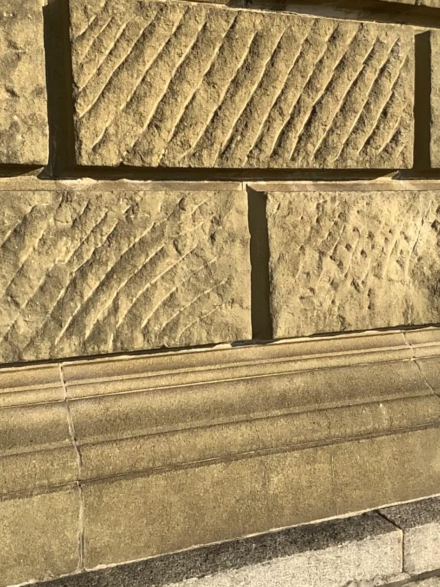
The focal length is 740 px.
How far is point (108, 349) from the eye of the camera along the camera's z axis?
1999mm

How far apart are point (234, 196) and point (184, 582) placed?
1.04 meters

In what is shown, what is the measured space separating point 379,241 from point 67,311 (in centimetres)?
103

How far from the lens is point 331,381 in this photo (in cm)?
231

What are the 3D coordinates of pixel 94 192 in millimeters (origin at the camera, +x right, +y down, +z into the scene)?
(-331, -266, 1946)

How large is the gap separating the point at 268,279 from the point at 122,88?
0.69 meters

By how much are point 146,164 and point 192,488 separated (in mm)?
887

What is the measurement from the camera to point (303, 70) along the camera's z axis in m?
2.16

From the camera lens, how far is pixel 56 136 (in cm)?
196

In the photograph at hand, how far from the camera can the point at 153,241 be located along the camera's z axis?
202cm

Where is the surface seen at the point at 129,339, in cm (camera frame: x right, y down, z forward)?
(-25, 12, 202)

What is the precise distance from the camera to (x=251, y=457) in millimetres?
2096

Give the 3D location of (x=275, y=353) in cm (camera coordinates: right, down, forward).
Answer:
(17, 18, 228)

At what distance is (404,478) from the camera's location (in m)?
2.33

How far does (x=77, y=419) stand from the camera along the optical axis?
1956 mm

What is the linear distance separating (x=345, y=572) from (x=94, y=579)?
0.71 meters

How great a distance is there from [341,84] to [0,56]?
1.00 metres

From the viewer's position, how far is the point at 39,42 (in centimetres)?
183
